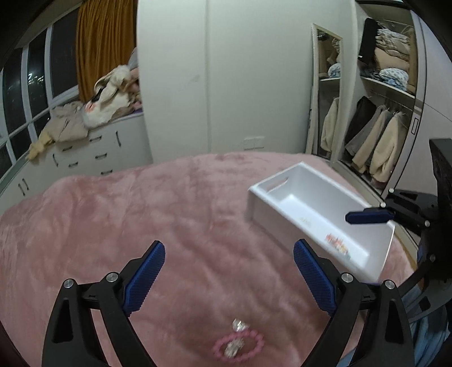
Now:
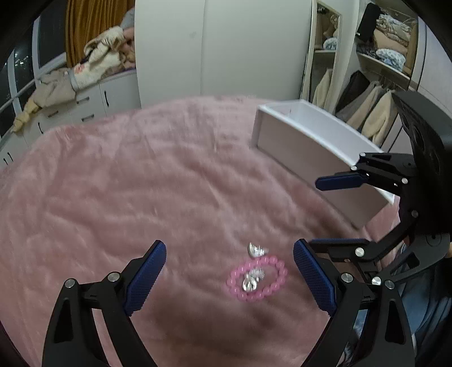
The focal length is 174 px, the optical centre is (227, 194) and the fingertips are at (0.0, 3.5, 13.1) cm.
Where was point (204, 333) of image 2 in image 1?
out of view
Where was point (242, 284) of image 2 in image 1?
[224, 351]
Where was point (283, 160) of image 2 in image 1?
[276, 235]
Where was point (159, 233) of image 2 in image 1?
[159, 307]
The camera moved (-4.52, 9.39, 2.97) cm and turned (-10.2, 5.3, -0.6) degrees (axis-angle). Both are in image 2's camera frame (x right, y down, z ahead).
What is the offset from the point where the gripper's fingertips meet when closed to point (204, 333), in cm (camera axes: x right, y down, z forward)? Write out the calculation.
Same point in image 1: out of view, so can't triangulate
Estimated depth ≈ 15.2 cm
Right of the camera ≈ -2.6 cm
Down from the camera ≈ 16.0 cm
Offset = (right, down, depth) - fingertips = (-2.6, 16.0, 15.2) - (0.0, 3.5, 13.1) = (-2.6, 12.5, 2.1) cm
Between the fingers? no
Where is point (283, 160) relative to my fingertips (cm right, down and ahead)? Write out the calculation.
Same point in image 1: (276, 235)
Lens distortion: too large to triangulate
Estimated depth ≈ 32.8 cm
Right of the camera ≈ 11.2 cm
Down from the camera ≈ -6.9 cm
Offset = (right, down, depth) - fingertips = (11.2, -6.9, 32.8) - (0.0, 3.5, 13.1) = (11.2, -10.4, 19.7) cm
Between the fingers? no
